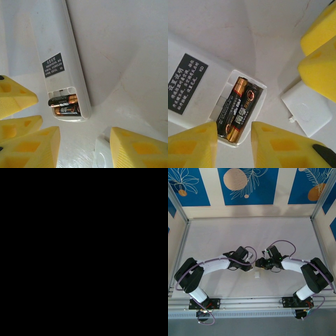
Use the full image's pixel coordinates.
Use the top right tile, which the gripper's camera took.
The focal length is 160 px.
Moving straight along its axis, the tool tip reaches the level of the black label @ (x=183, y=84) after 2.1 centimeters.
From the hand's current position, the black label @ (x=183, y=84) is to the left.
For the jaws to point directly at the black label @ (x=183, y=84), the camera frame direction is up.
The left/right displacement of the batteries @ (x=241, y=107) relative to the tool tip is 0.5 centimeters to the right.
